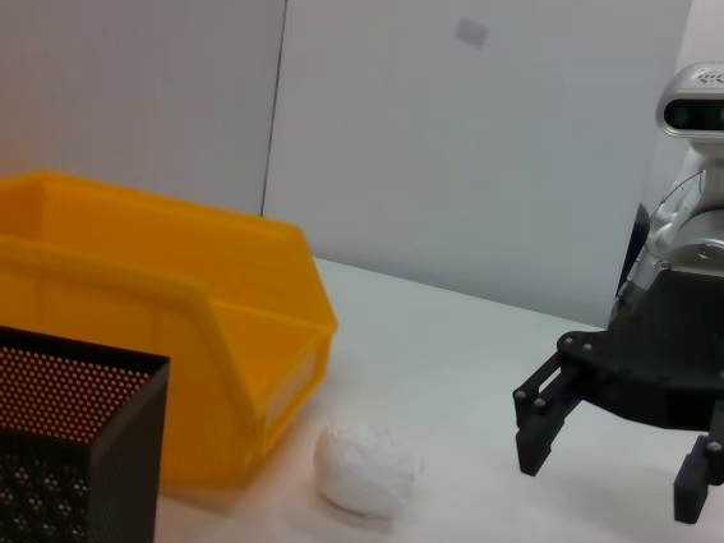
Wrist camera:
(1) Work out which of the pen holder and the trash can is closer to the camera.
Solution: the pen holder
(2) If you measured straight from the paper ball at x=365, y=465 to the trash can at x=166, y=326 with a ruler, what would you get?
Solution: 5.1 inches
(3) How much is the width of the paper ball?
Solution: 2.3 inches
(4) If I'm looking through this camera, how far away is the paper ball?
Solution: 16.6 inches
